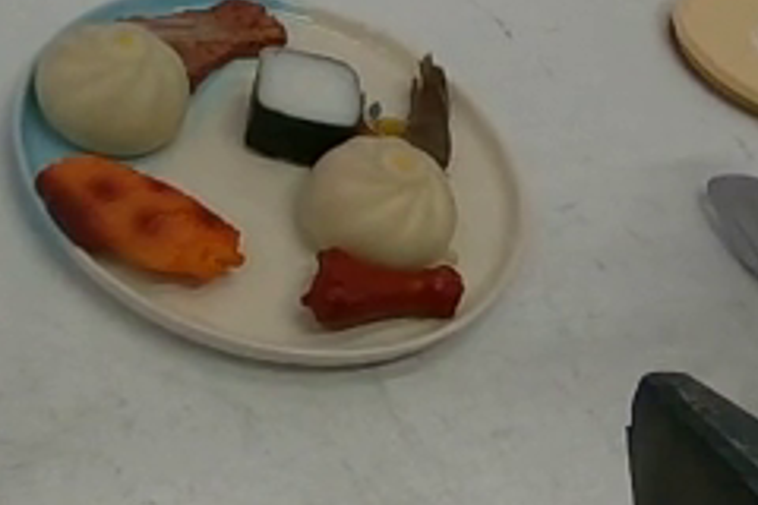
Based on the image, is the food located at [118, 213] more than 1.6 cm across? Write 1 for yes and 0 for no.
1
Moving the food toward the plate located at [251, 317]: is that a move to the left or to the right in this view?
right
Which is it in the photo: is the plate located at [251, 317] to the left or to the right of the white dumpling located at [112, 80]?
right
